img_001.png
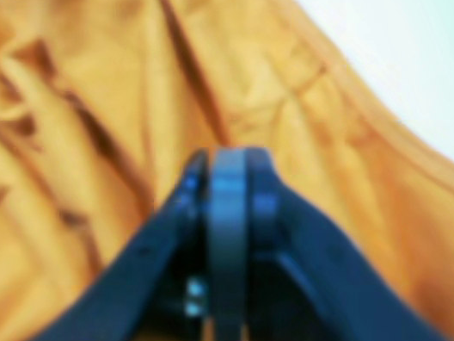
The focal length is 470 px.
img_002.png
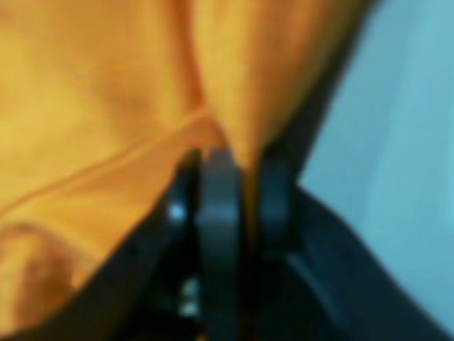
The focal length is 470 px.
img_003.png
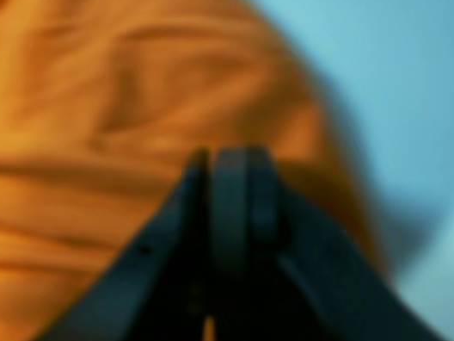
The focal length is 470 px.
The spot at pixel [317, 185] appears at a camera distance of 117 mm.
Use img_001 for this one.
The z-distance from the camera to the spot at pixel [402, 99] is 188 mm.
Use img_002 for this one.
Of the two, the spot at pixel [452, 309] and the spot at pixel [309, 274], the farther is the spot at pixel [452, 309].
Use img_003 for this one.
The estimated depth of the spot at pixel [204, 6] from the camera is 130 mm.
